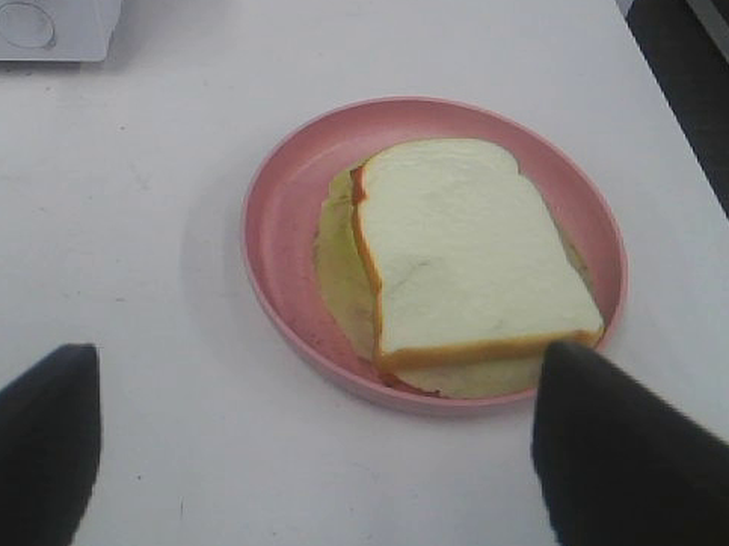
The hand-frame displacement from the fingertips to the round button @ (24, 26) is 7.1 inches left, 0.2 inches up and 15.4 inches forward.
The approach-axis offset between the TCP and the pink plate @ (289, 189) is 12.7 inches.
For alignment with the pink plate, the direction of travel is left.
